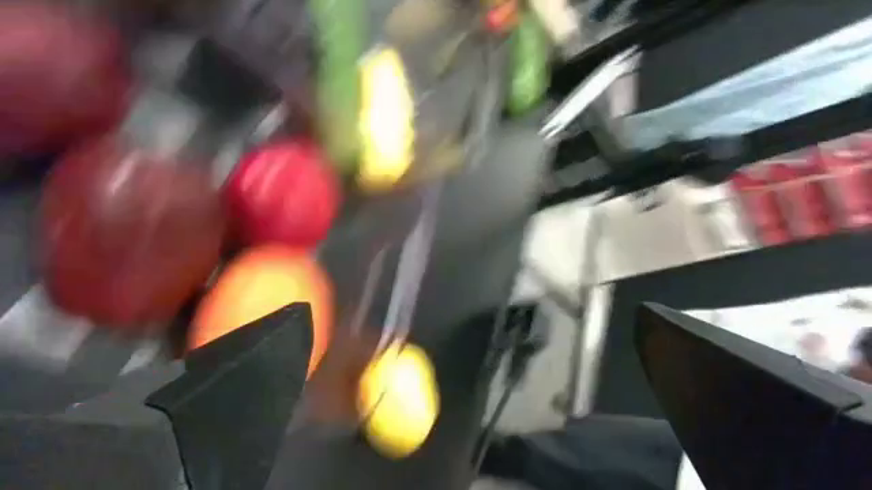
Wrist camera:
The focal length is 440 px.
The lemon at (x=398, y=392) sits 29.8 centimetres from the camera.
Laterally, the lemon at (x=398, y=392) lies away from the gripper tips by 3.8 centimetres to the left.
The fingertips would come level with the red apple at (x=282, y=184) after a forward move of 15.1 centimetres.
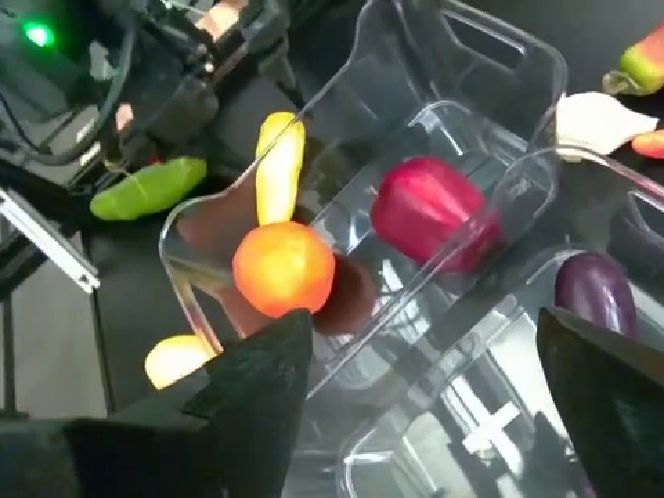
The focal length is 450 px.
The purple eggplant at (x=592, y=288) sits 25.2 centimetres from the camera.
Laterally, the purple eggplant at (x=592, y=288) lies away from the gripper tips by 10.2 centimetres to the right.
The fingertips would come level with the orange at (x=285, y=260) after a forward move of 20.3 centimetres.
